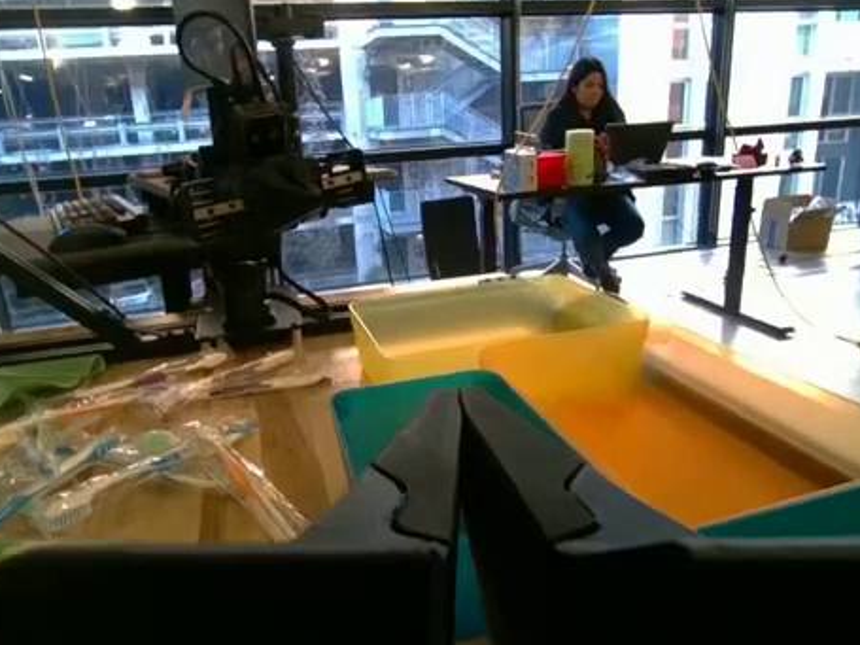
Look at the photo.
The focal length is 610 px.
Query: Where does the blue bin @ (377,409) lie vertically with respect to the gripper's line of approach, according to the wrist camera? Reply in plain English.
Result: Jog 17.3 cm down.
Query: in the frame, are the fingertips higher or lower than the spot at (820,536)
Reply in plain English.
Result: In the frame, the fingertips appear higher than the spot at (820,536).
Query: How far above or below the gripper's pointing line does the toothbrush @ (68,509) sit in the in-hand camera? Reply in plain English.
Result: It's 21.1 cm down.
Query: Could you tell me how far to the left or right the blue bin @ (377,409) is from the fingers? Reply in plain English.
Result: About 3.4 cm to the left, I think.
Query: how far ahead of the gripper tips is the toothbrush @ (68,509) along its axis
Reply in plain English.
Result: The toothbrush @ (68,509): 23.0 cm.
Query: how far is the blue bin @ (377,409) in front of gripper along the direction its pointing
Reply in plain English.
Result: Approximately 29.5 cm.
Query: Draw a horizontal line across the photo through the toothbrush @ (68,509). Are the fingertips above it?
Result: Yes.
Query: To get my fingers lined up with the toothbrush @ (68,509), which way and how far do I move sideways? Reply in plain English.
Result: 23.4 cm to the left or so.
